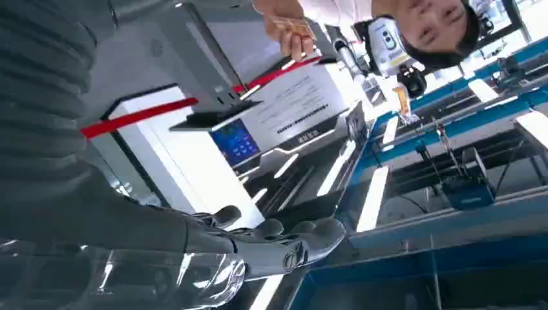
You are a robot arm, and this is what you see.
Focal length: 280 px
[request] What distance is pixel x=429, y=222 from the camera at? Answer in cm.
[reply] around 227.1 centimetres
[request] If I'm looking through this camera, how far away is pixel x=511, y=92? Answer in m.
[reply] around 3.519 metres
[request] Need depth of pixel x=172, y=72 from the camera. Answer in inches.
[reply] around 59.6 inches
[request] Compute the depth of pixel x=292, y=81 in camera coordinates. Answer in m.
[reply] around 7.597 metres
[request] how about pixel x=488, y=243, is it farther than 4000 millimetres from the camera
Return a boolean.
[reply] false
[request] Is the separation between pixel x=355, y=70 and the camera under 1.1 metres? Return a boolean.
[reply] false
